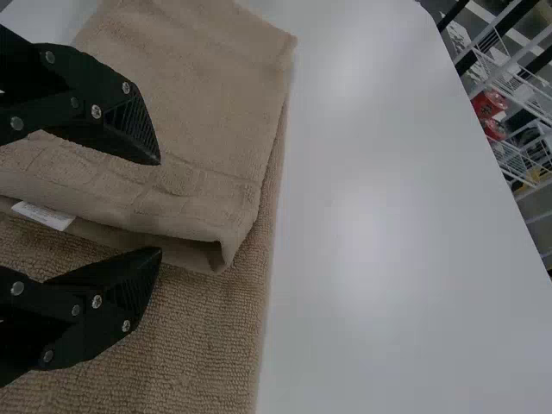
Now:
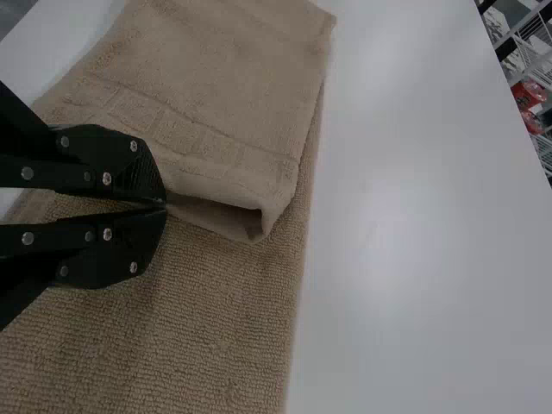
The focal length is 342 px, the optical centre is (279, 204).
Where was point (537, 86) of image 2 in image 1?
[498, 96]
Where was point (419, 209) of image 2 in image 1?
[385, 224]
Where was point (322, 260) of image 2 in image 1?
[287, 282]
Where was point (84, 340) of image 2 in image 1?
[31, 388]
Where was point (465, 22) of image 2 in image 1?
[425, 39]
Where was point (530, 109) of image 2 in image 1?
[493, 117]
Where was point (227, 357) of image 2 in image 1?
[188, 392]
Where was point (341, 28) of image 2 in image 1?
[304, 47]
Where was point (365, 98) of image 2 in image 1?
[329, 116]
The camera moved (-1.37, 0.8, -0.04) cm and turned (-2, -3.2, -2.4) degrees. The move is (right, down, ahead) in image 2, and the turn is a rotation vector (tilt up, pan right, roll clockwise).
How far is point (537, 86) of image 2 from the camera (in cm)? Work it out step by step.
In image 1: (498, 96)
Lens distortion: small
With the camera's turn undone = (498, 96) rotated by (2, 3.2, 2.4) degrees = (534, 88)
Parallax in x = 534 − 537 = -3 px, too small to triangulate
Estimated depth ≈ 130.6 cm
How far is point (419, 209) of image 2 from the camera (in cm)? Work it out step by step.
In image 1: (385, 224)
Lens distortion: small
With the camera's turn undone = (385, 224) rotated by (2, 3.2, 2.4) degrees = (405, 217)
Parallax in x = 405 − 419 = -14 px
Pixels from centre = 405 − 279 = 126 px
Depth = (focal length × move right − pixels from centre × move ahead) / parallax = (342 × (-1.37) − 126 × (-0.04)) / (-14) = (-468.54 − (-5.04)) / (-14) = -463.5 / (-14) = 33.1 cm
